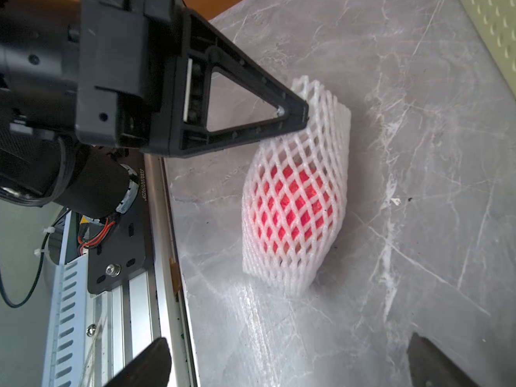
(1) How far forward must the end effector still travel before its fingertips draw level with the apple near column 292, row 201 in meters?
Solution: 0.086m
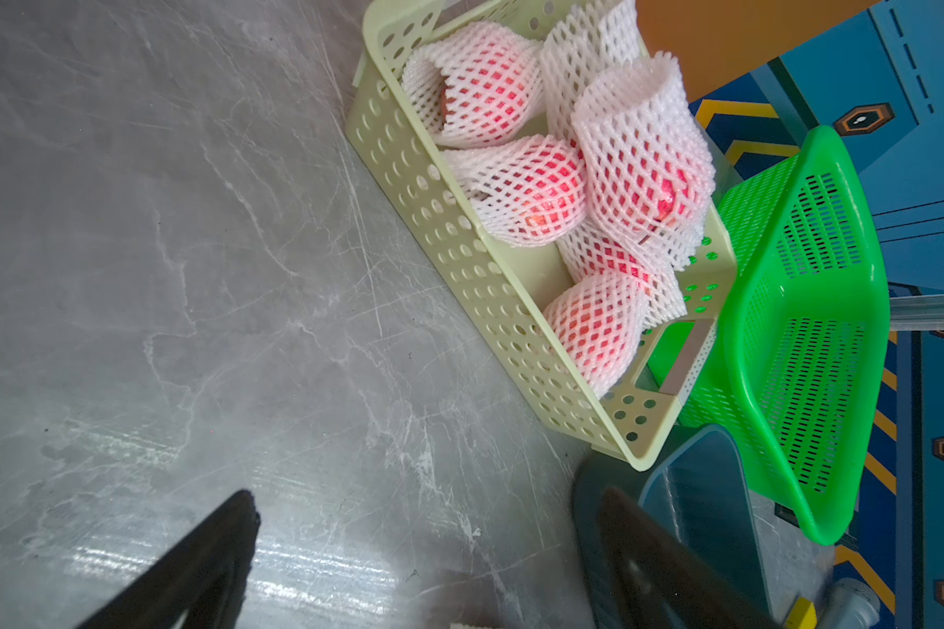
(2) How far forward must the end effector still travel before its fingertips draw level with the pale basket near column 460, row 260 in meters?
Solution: 0.149m
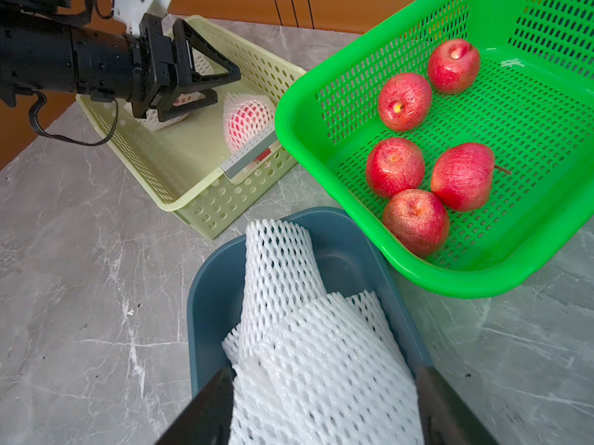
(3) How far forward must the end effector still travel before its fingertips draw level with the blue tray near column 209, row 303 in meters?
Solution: 0.141m
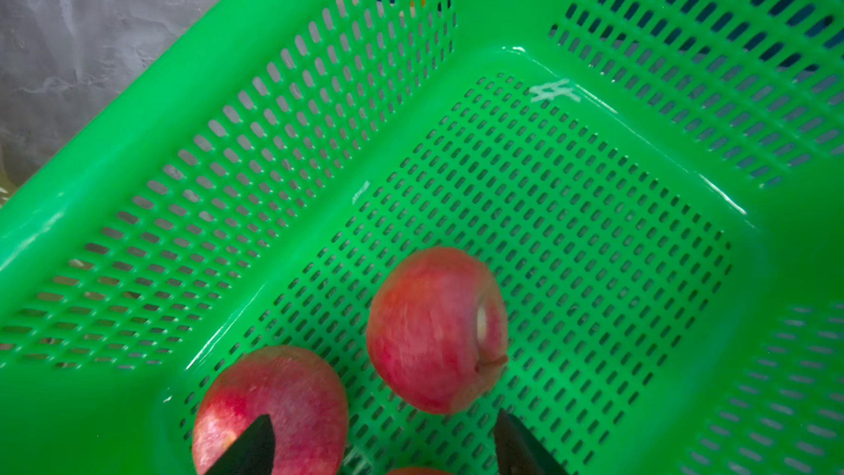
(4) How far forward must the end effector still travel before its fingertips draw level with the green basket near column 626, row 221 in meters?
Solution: 0.100m
